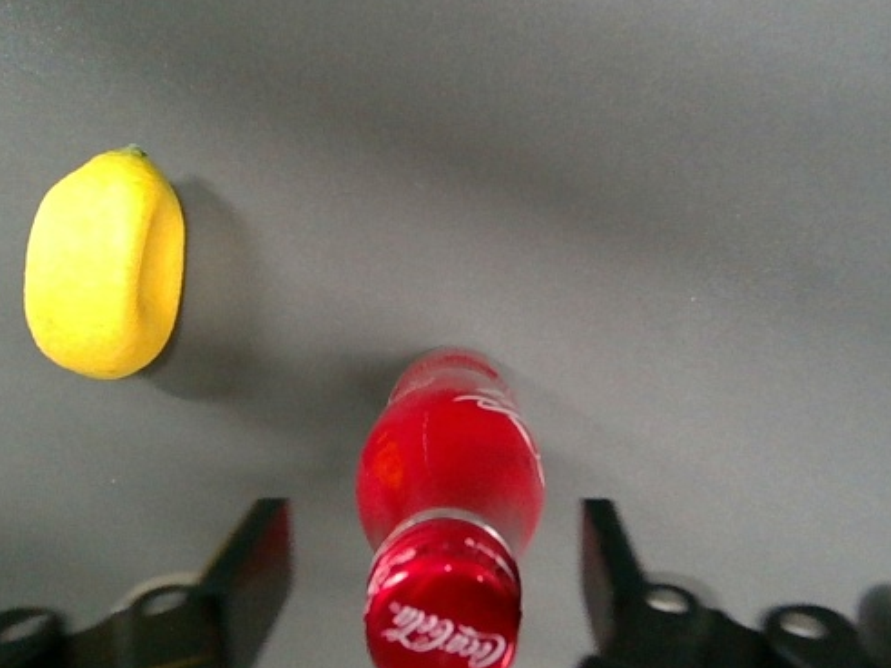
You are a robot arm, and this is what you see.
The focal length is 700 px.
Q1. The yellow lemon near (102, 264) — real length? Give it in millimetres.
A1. 80 millimetres

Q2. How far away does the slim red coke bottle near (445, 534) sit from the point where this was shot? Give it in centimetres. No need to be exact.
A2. 12 centimetres

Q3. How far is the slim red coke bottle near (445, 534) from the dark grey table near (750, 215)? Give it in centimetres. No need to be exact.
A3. 23 centimetres

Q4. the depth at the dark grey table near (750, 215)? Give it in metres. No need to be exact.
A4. 0.29 metres

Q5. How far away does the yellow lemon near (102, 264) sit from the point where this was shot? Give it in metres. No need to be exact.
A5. 0.23 metres

